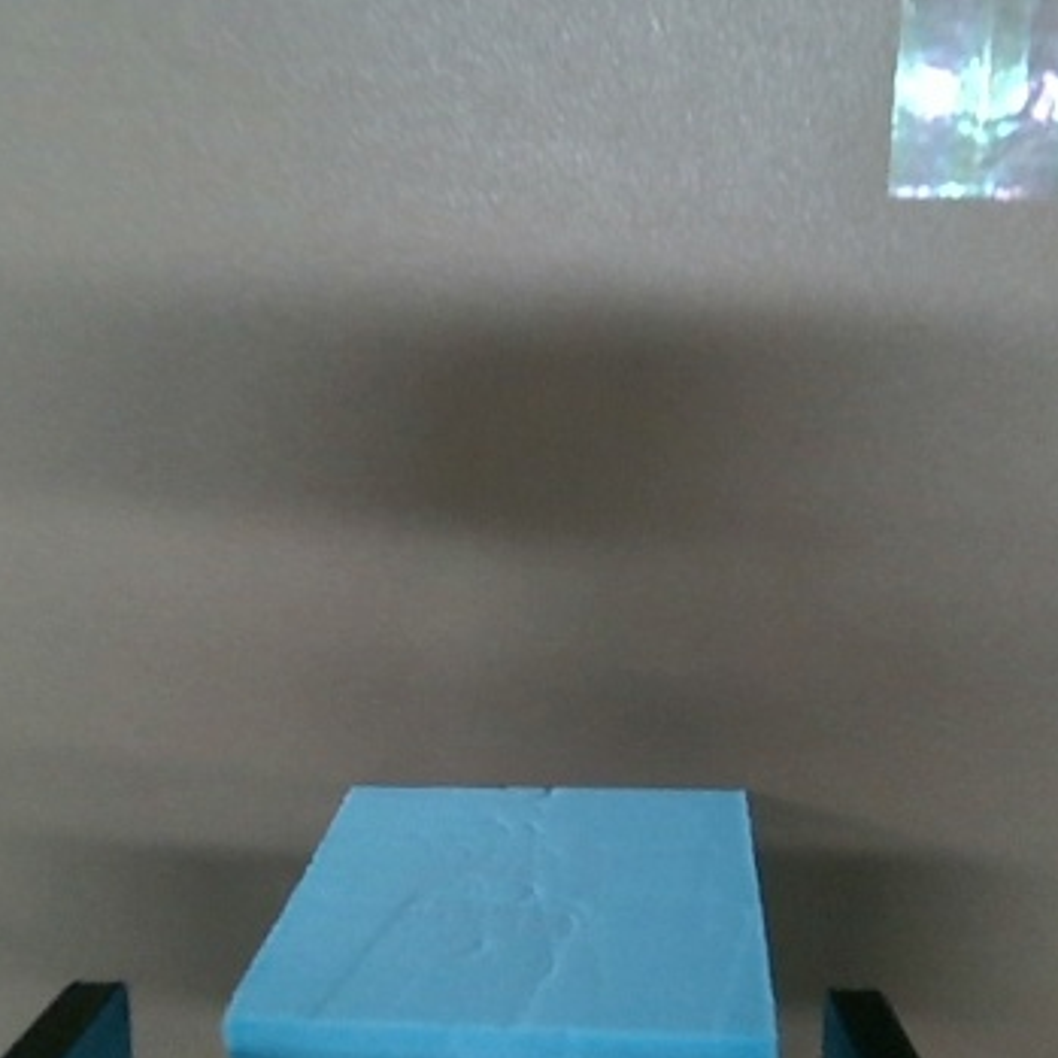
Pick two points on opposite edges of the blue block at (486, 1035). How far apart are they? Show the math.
True span ≈ 6.3 cm
Edge pixels: (225, 1035), (774, 1035)
Span in the image = 774 - 225 = 549 px
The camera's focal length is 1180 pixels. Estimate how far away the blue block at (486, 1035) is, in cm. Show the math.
Depth = focal length * true span / span in the image = 1180 * 6.3 / 549 = 13.5 cm
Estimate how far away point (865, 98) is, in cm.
16.0
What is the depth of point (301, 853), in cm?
20.0
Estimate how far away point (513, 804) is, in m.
0.191
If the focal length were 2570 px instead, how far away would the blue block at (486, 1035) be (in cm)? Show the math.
Depth = focal length * true span / span in the image = 2570 * 6.3 / 549 = 29.5 cm
